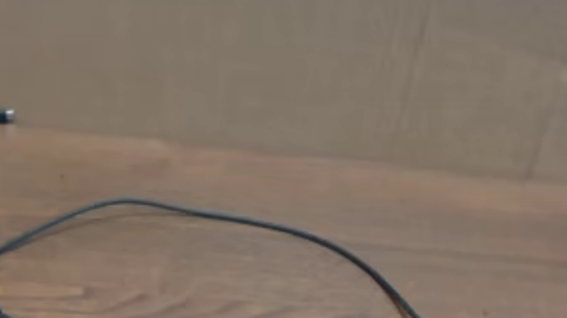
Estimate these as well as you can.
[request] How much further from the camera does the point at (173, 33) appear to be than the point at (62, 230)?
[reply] 0.141 meters.
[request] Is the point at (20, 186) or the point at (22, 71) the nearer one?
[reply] The point at (20, 186).
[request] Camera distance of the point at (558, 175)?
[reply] 0.660 meters.
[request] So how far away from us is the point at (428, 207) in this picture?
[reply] 0.558 meters.
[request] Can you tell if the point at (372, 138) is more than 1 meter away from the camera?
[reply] No.
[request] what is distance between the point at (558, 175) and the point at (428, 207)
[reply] 0.188 meters.
